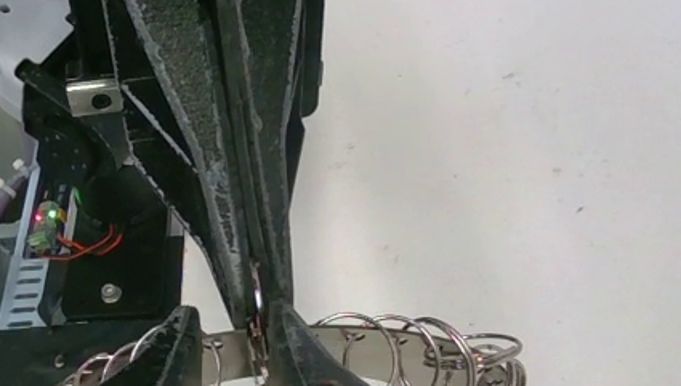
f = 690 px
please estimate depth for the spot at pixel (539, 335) It's about 0.431 meters away.
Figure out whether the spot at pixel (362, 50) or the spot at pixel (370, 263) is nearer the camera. The spot at pixel (370, 263) sits closer.
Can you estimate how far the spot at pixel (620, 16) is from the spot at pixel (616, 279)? Around 0.253 meters.
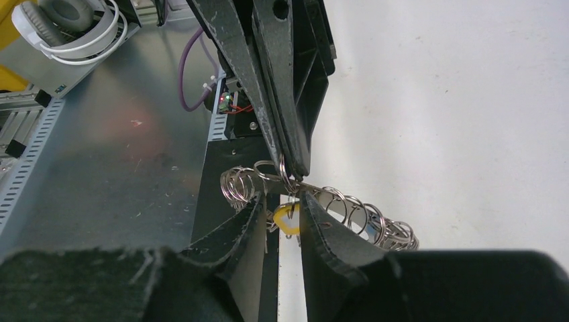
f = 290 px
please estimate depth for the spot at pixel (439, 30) It's about 0.544 meters away.
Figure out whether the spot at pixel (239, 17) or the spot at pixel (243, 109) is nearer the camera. The spot at pixel (239, 17) sits closer.
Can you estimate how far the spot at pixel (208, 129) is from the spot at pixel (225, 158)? Around 0.074 meters.
